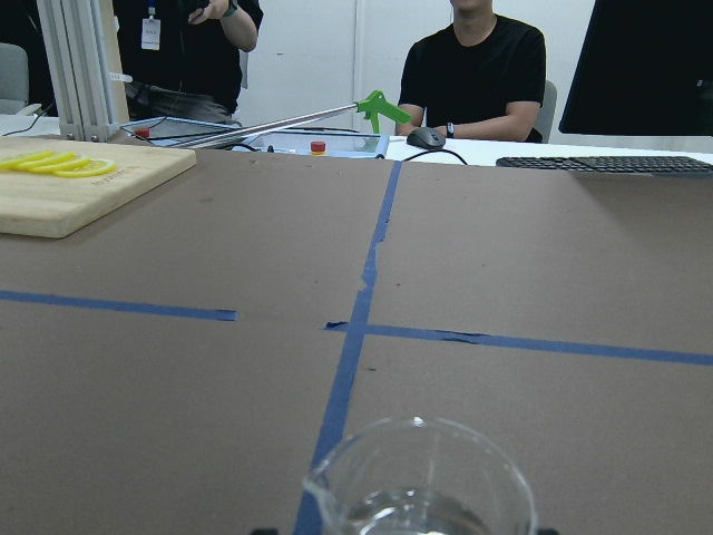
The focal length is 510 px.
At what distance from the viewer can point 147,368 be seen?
256mm

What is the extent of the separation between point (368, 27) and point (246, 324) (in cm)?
233.9

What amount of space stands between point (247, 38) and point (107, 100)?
1.106 meters

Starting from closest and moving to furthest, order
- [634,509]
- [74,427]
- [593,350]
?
[634,509] → [74,427] → [593,350]

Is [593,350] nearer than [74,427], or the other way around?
[74,427]

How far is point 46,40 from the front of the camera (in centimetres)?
61.5

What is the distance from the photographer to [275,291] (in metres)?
0.333

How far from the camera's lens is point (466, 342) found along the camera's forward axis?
28.7 cm

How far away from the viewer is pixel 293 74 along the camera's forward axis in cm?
247.0

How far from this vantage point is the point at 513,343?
28.8cm

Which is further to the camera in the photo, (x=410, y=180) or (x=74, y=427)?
(x=410, y=180)

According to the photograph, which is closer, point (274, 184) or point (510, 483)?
point (510, 483)

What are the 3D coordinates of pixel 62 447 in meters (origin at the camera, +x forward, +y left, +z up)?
(0.208, 0.119, -0.074)

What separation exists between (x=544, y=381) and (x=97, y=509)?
20.2 cm

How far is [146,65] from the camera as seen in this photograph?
5.144 feet

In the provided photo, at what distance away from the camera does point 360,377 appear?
0.256 meters

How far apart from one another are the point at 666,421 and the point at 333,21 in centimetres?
244.2

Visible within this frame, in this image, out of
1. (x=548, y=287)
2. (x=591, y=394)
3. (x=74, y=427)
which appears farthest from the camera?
(x=548, y=287)

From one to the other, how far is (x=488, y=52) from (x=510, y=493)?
57.87 inches

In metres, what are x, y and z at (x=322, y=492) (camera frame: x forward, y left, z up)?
(0.188, 0.013, -0.083)

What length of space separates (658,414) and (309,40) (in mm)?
2462

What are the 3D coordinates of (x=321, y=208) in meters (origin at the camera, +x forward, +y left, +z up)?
(0.482, 0.034, 0.053)

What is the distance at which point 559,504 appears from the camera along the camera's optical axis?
0.191 metres
